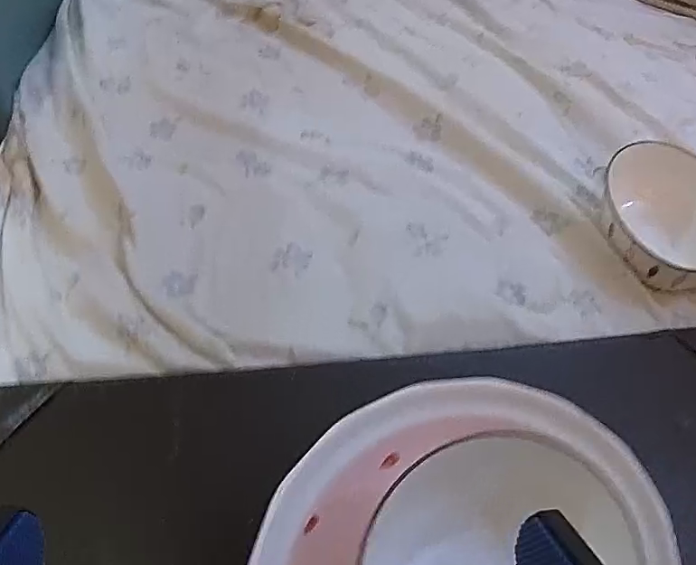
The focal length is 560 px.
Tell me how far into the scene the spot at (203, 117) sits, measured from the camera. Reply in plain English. Maybe 16.3 inches.
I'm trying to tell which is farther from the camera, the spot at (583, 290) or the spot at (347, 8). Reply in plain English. My answer is the spot at (347, 8).
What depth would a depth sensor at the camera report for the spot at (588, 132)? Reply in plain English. It's roughly 17.4 inches from the lens.
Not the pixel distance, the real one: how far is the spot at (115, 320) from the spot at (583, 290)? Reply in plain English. I get 11.6 inches.
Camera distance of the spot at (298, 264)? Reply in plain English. Close to 13.3 inches.
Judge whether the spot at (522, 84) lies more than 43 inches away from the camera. no
